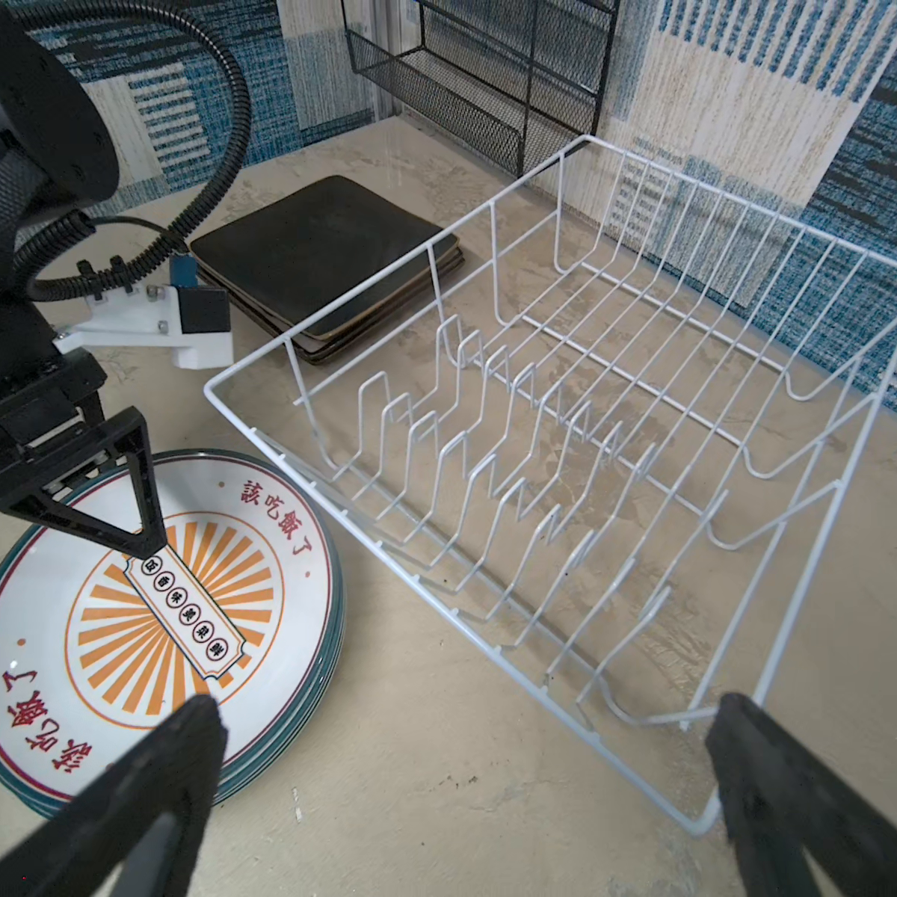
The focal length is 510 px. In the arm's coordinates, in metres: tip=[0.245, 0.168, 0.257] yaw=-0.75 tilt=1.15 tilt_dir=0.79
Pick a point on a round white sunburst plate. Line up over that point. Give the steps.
Round white sunburst plate: at (99, 637)
Where the gripper would land: (438, 830)
Error right in the image ~ -0.208 m
Error up in the image ~ 0.089 m
Image right, in the arm's axes = (cos(yaw), sin(yaw)) = (cos(-0.75), sin(-0.75)) = (0.732, -0.682)
Image up, in the arm's axes = (-sin(yaw), cos(yaw)) = (0.682, 0.732)
Move = error right * image right + error up * image up = -0.208 * (0.732, -0.682) + 0.089 * (0.682, 0.732) = (-0.092, 0.207) m
Goal = tip + move = (0.245, 0.168) + (-0.092, 0.207) = (0.153, 0.375) m
Distance to move = sqrt((-0.092)**2 + 0.207**2) = 0.227 m
Lined up before moving (within 0.02 m)? 0.227 >= 0.02, so no
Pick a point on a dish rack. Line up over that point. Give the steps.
Dish rack: at (588, 446)
Where the gripper would land: (438, 830)
Error right in the image ~ 0.123 m
Error up in the image ~ 0.252 m
Image right, in the arm's axes = (cos(yaw), sin(yaw)) = (cos(-0.75), sin(-0.75)) = (0.732, -0.682)
Image up, in the arm's axes = (-sin(yaw), cos(yaw)) = (0.682, 0.732)
Move = error right * image right + error up * image up = 0.123 * (0.732, -0.682) + 0.252 * (0.682, 0.732) = (0.262, 0.101) m
Goal = tip + move = (0.245, 0.168) + (0.262, 0.101) = (0.507, 0.269) m
Distance to move = sqrt(0.262**2 + 0.101**2) = 0.281 m
Lined up before moving (within 0.02 m)? 0.281 >= 0.02, so no
